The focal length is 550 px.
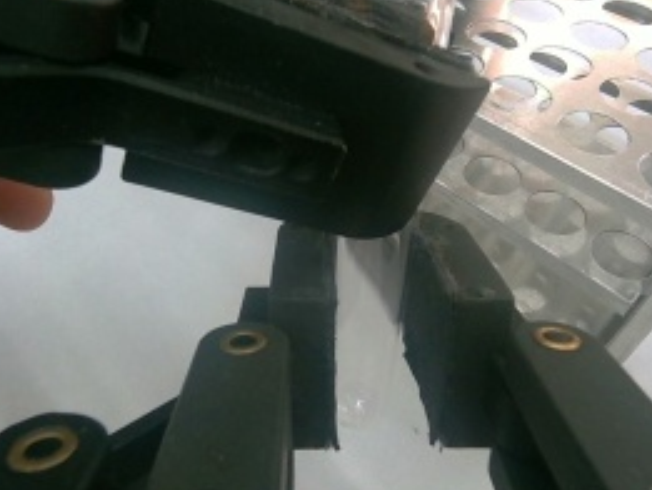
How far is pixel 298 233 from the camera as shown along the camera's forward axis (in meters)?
0.10

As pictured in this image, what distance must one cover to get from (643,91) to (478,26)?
0.05 m

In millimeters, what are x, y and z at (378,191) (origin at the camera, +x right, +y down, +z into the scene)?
(6, -7, 67)

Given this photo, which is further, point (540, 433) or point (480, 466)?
point (480, 466)

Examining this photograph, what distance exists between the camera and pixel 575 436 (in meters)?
0.06

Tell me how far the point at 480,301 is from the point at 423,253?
0.02 m

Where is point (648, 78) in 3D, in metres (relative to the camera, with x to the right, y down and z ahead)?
(0.094, -0.049, 0.159)

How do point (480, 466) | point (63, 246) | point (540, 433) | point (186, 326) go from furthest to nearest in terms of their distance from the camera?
point (63, 246)
point (186, 326)
point (480, 466)
point (540, 433)

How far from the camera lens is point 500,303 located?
0.253ft

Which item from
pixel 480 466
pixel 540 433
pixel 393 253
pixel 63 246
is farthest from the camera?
pixel 63 246

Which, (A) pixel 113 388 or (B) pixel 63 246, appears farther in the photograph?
(B) pixel 63 246

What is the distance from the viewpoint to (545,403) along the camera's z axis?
0.206 feet

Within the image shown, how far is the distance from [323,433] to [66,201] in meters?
0.19

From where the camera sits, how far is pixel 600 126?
145 mm

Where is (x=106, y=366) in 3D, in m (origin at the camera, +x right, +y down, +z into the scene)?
(-0.073, 0.040, 0.179)

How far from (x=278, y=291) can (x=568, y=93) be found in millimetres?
117

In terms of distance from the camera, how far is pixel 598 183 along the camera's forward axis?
0.13 metres

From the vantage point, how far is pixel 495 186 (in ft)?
0.56

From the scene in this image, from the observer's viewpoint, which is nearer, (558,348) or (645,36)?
(558,348)

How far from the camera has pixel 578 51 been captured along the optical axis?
16.9 centimetres

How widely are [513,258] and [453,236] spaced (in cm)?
8.8

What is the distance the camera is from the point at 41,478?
53 mm
